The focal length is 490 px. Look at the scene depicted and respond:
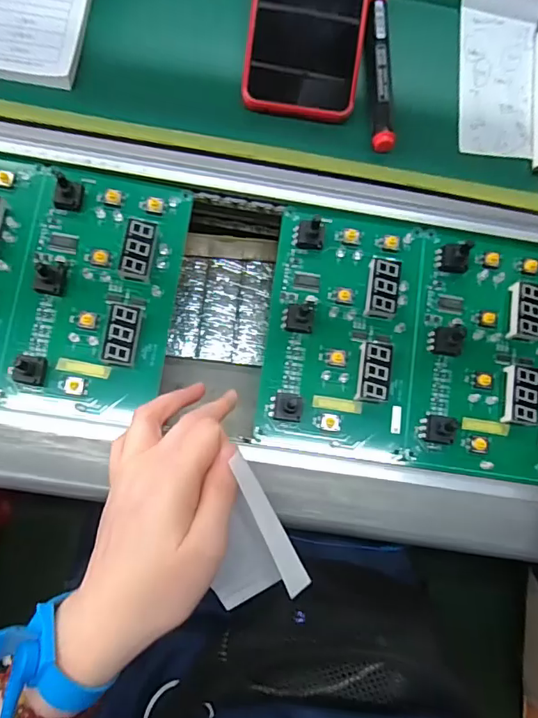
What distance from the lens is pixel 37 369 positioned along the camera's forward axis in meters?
0.299

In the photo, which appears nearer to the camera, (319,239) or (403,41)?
(319,239)

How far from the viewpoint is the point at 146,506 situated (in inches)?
8.72

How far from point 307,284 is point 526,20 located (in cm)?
26.9

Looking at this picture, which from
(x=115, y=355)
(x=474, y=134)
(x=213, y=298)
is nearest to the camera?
(x=115, y=355)

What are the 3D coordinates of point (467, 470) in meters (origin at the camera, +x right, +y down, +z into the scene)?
(0.133, 0.076, 0.326)

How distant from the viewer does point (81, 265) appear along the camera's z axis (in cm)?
32.6

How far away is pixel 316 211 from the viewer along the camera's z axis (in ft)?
1.182

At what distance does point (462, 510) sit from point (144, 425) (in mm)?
205

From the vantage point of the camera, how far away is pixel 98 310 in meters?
0.320

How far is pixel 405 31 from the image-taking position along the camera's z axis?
0.389 meters

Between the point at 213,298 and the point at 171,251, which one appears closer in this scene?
the point at 171,251

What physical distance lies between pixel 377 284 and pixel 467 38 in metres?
0.210

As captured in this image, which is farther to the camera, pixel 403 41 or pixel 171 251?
pixel 403 41

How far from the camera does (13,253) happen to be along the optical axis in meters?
0.322

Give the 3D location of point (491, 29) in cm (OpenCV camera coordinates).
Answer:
(16.6, -24.3, 40.1)

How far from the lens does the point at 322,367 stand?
0.329 metres

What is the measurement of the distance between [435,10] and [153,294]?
11.84 inches

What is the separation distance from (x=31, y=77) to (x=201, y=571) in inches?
13.10

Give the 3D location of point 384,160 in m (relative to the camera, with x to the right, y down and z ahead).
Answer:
(0.081, -0.138, 0.366)

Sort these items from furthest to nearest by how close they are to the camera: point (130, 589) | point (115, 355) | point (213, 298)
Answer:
point (213, 298)
point (115, 355)
point (130, 589)

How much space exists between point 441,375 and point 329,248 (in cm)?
11.6

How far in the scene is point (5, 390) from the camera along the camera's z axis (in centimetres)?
30.0
